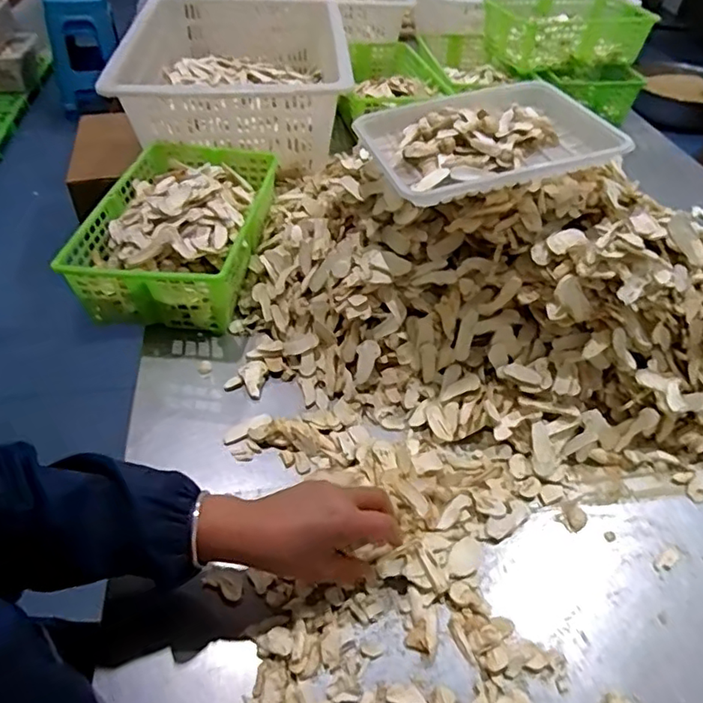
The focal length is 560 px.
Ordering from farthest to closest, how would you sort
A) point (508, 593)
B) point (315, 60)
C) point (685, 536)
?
point (315, 60) → point (685, 536) → point (508, 593)

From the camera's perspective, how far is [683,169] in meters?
1.224

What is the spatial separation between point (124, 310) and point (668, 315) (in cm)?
67.0

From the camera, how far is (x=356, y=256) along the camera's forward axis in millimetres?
712

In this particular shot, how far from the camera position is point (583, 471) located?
0.624 meters

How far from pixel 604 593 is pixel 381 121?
23.20 inches

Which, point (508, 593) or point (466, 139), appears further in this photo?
point (466, 139)

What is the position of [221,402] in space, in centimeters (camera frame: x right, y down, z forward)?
(-15.7, 6.1, 67.3)

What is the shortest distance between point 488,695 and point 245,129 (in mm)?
968

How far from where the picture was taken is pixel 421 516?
547 mm

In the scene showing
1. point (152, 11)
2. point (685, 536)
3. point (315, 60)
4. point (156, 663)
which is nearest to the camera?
point (156, 663)

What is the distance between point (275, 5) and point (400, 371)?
114.6 cm

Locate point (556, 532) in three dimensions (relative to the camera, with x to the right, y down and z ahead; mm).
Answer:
(209, 184, 568)

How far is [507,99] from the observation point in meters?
0.731

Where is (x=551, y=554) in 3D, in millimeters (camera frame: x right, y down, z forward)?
(198, 201, 553)

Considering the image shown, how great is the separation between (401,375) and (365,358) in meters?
0.049

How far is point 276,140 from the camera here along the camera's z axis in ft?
3.379

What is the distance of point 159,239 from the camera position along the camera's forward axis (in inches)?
28.50

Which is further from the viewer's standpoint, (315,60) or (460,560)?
(315,60)

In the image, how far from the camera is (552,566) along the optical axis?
545 mm

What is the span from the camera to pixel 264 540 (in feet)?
1.474

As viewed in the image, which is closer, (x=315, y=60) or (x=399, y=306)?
(x=399, y=306)

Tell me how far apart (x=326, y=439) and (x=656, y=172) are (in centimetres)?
107.0
